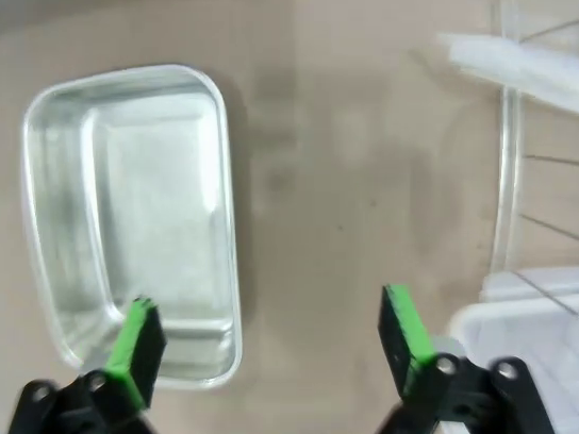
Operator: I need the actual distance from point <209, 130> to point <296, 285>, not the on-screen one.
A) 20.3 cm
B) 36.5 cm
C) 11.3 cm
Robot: C) 11.3 cm
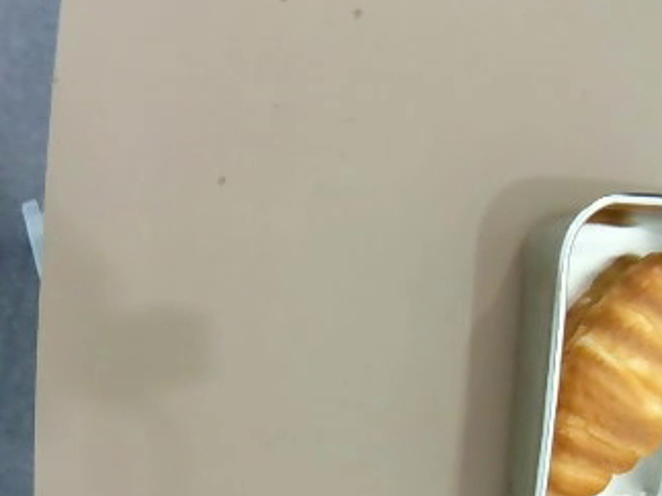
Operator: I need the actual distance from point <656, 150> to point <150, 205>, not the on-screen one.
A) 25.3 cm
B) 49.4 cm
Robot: A) 25.3 cm
